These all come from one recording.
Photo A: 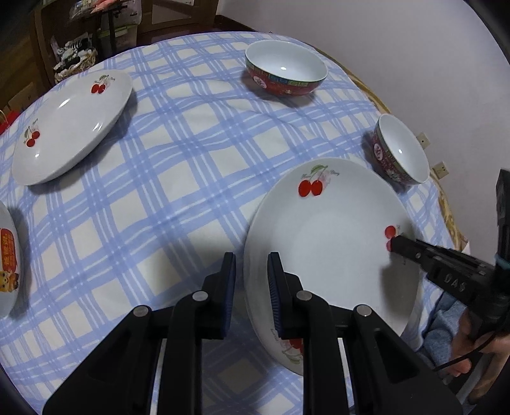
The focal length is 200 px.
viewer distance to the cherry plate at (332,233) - 169 mm
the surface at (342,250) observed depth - 167 mm
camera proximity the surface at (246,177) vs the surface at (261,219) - the surface at (261,219)
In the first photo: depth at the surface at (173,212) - 147 mm
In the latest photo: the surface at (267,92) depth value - 230 mm
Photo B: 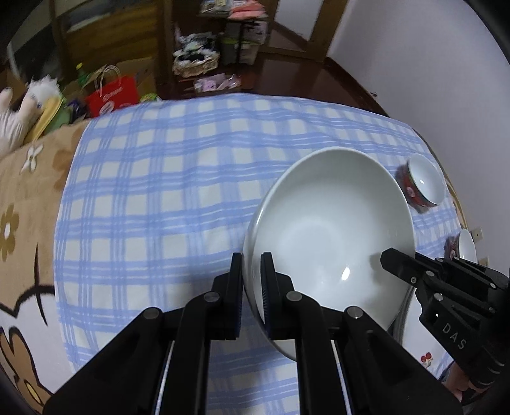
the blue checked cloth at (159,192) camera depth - 231 mm
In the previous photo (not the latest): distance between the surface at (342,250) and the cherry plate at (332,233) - 20 mm
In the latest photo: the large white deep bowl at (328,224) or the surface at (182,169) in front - the large white deep bowl at (328,224)
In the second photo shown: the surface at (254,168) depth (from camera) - 262 mm
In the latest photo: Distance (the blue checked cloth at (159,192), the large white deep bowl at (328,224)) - 200 mm
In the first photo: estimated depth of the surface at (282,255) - 149 mm
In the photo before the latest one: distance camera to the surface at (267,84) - 200 mm
